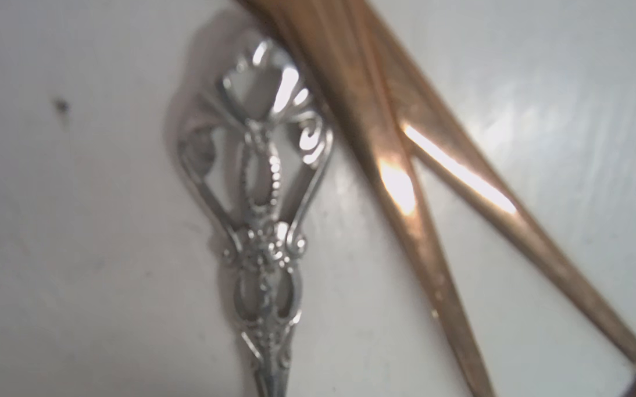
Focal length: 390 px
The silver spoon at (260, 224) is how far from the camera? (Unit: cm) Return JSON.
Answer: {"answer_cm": 5.7}
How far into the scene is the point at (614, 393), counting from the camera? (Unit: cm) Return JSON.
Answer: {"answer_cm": 11.5}
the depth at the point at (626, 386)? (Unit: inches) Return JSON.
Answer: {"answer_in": 4.5}
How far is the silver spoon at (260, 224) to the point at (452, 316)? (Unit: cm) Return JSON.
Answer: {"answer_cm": 4.3}
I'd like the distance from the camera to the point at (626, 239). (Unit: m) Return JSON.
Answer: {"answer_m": 0.085}
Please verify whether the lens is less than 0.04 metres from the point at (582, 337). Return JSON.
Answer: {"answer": false}
